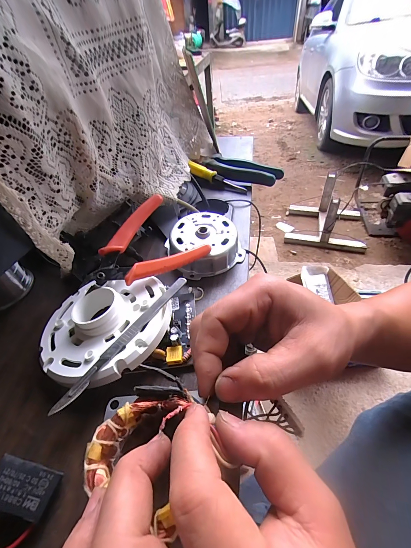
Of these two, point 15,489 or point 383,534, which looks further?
point 383,534

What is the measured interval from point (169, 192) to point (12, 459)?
299 millimetres

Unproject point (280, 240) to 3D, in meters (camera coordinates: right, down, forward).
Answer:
(0.483, -0.215, 1.647)

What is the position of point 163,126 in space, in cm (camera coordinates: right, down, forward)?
(-6.3, -22.1, 38.5)

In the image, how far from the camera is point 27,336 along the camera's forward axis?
24.3 cm

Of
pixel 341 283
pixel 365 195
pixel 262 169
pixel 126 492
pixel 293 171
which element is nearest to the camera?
pixel 126 492

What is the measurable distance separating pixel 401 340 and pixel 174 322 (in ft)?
0.70

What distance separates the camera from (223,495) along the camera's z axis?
93 mm

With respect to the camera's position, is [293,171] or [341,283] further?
[293,171]

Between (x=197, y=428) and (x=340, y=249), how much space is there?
162.9cm

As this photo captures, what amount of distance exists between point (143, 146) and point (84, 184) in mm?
91

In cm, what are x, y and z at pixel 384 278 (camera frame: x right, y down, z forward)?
(85.1, 2.0, 121.8)

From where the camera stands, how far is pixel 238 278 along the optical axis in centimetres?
27.7

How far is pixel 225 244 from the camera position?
0.27 meters

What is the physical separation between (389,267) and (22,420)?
59.29 inches

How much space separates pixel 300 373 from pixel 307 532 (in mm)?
63

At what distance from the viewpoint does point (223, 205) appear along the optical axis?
0.39m

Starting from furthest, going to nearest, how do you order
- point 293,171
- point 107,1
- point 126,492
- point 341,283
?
point 293,171 > point 341,283 > point 107,1 > point 126,492

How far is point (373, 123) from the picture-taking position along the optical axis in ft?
6.38

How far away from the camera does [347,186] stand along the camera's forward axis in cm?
201.7

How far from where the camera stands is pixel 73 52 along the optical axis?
212mm

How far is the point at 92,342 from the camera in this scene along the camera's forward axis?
0.684 ft

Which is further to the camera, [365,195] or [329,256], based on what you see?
[365,195]
